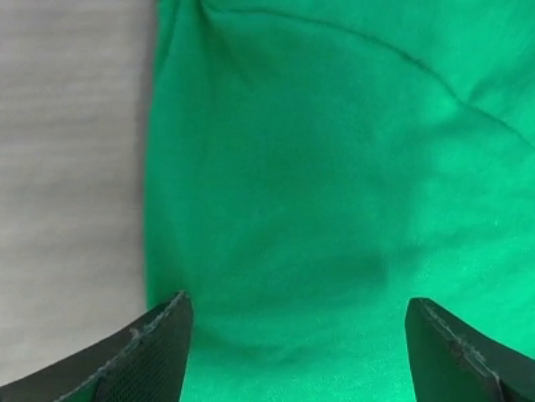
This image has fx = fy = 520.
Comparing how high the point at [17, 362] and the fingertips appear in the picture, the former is lower.
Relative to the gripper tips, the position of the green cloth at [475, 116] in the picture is higher.
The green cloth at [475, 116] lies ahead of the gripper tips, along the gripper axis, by 4.5 cm.
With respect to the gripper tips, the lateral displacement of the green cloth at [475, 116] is 5.2 cm right.
